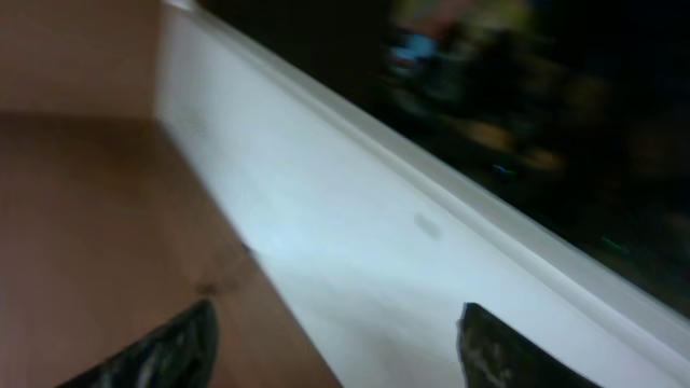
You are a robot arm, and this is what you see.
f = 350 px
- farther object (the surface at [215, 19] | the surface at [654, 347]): the surface at [215, 19]
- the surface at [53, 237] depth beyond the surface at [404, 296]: 16.6 centimeters
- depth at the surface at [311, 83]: 64.2 centimeters
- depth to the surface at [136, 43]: 104.8 centimeters
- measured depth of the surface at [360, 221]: 52.1 centimeters
